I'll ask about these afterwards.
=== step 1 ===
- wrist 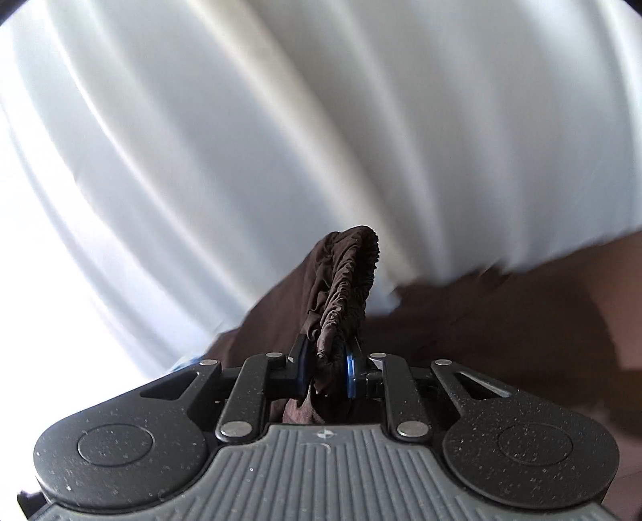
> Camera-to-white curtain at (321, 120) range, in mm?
312
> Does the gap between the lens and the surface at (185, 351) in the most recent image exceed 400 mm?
Yes
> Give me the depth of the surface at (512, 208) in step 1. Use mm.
363
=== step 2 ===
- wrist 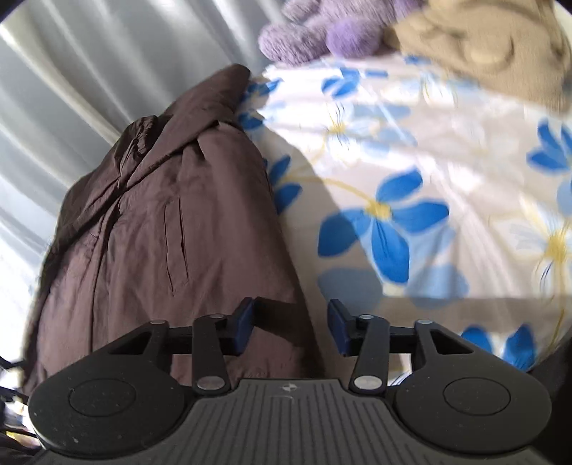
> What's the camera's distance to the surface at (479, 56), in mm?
221
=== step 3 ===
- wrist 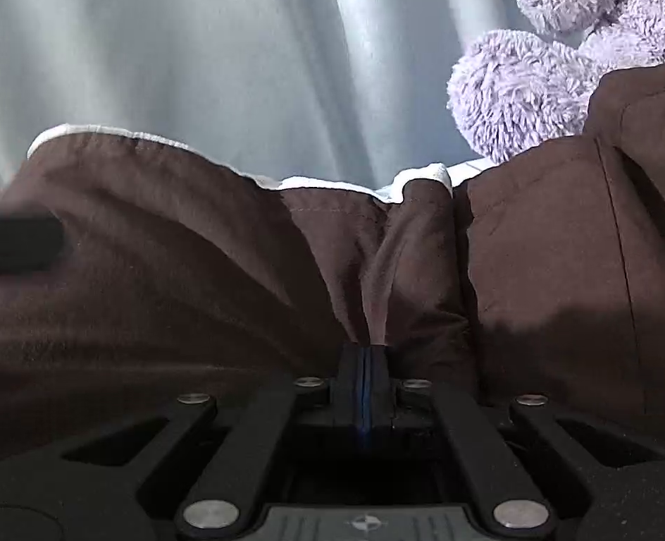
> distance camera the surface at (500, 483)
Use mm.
62
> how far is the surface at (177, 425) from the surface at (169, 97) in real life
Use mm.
407
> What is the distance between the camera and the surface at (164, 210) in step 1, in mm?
469
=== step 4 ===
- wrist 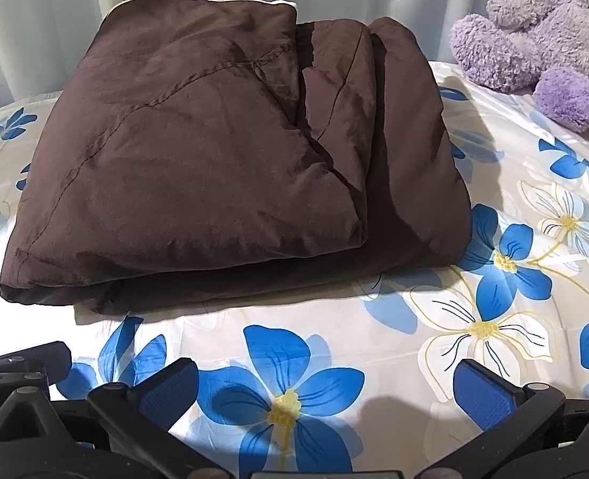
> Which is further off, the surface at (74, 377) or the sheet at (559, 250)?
sheet at (559, 250)
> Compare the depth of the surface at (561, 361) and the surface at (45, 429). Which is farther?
surface at (561, 361)
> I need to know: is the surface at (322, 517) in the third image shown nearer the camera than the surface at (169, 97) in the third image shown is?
Yes
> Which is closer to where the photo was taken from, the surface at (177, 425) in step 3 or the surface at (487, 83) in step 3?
surface at (177, 425) in step 3
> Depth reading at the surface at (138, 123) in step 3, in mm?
437
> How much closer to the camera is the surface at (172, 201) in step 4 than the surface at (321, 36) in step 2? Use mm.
195
